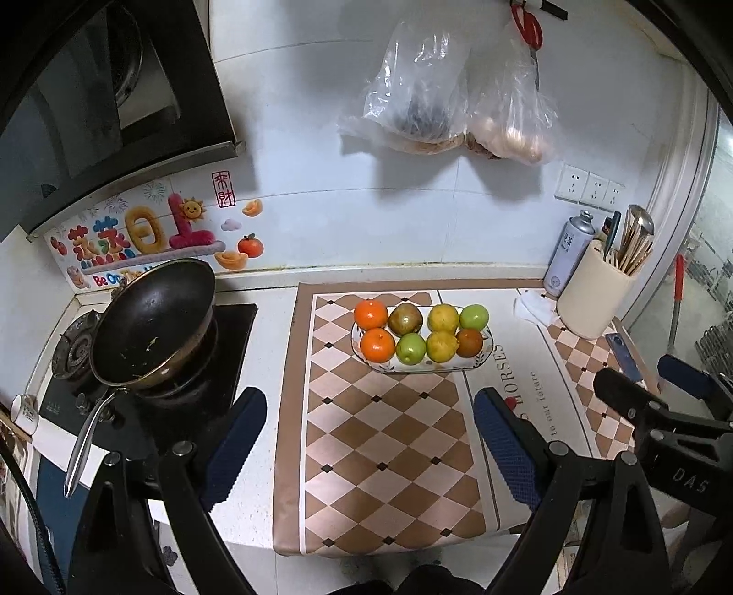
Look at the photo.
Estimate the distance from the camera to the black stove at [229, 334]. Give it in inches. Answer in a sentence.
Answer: The depth of the black stove at [229, 334] is 22.0 inches.
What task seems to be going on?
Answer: The robot seems to be getting ready to handle items on a kitchen counter.
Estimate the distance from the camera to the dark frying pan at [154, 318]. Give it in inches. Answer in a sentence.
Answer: The distance between the lens and the dark frying pan at [154, 318] is 19.3 inches.
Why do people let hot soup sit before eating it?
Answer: They let it cool so it doesn't burn their mouths.
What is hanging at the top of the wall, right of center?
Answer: Plastic bags with things inside
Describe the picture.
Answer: Robot arms face a kitchen counter with a plate of fruit on a patterned mat, a pan on a stove at the left, and a utensil holder at the right.
